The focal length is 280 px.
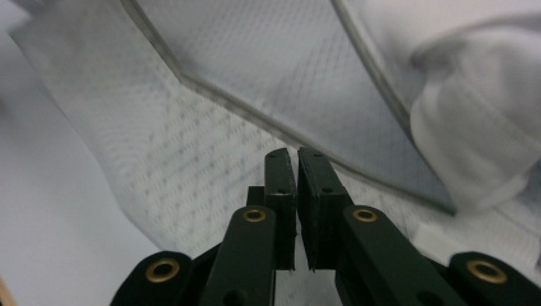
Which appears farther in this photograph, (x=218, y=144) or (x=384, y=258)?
(x=218, y=144)

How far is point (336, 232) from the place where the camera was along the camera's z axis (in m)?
0.077

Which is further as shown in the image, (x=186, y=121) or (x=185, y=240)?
(x=186, y=121)

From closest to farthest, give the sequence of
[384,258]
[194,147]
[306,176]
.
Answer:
[384,258] → [306,176] → [194,147]

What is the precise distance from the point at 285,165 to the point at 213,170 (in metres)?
0.046

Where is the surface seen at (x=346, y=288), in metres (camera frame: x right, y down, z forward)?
(0.019, 0.034, 0.070)

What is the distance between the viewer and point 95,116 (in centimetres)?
16.2

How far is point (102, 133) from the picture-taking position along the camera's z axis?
15.4cm

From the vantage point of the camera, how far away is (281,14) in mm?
200

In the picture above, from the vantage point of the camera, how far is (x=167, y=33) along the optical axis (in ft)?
0.630

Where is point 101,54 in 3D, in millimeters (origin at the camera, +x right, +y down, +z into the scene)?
(-104, -61, 169)

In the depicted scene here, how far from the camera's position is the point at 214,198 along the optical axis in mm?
123

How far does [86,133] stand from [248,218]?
135mm

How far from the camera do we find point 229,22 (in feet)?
0.648

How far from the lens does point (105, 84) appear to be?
0.168m

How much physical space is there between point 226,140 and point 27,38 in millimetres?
141

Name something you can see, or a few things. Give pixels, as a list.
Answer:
- mesh (193, 167)
